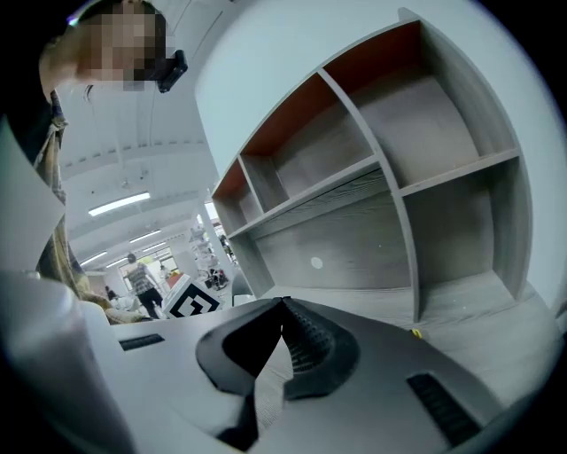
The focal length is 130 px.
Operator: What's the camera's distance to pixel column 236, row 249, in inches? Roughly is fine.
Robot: ~24 inches
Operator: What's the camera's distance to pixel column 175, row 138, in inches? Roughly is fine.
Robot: ~59 inches
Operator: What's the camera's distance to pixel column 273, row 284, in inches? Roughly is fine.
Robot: ~27 inches
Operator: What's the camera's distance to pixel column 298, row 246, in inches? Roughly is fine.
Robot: ~20 inches
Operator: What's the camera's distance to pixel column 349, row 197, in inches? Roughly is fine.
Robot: ~13 inches
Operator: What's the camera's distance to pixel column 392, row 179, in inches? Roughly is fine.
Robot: ~6 inches
